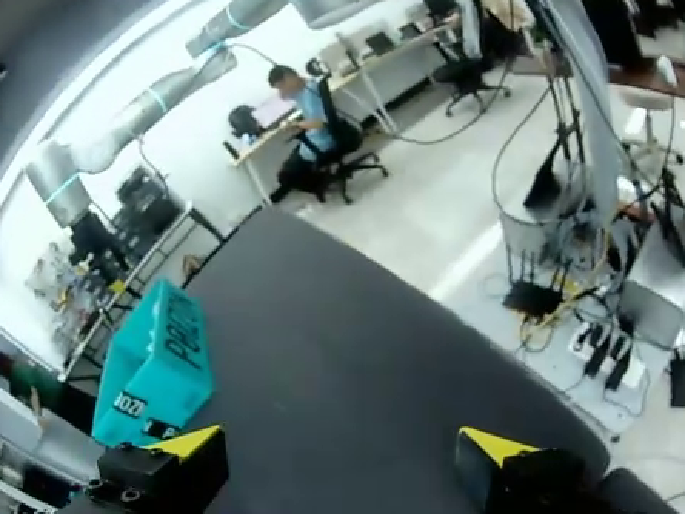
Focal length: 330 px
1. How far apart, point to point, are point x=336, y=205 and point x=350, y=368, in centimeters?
Around 230.1 cm.
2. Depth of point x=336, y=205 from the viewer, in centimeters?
It's about 266.5 cm away.
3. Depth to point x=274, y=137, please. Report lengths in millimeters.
Around 3213 mm.
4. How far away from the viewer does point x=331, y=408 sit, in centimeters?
The camera is 40.8 cm from point x=331, y=408.
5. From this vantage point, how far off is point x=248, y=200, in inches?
The depth is 133.3 in.
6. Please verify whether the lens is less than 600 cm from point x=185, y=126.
Yep.
